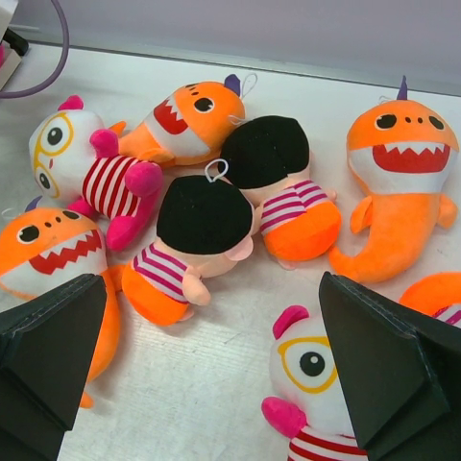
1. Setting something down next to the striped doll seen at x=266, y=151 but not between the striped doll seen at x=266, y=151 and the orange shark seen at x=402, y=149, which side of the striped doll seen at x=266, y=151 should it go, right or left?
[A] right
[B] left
[B] left
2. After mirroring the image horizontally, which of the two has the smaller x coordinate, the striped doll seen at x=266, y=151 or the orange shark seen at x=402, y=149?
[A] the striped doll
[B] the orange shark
[B] the orange shark
